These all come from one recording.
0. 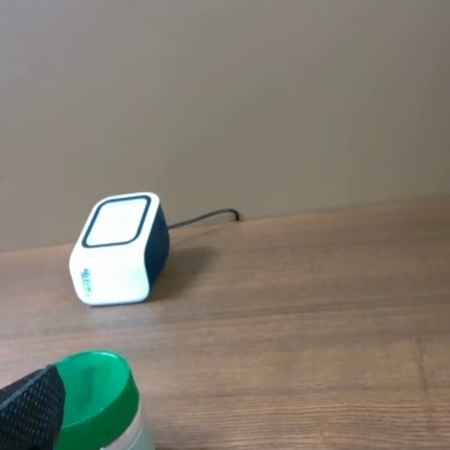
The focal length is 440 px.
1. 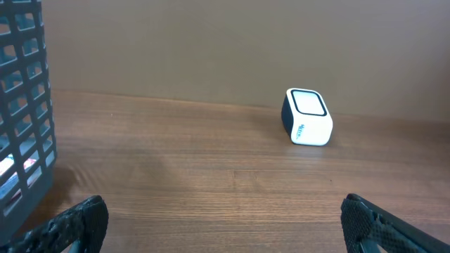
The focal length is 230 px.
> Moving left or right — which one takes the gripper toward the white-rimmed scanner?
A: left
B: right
B
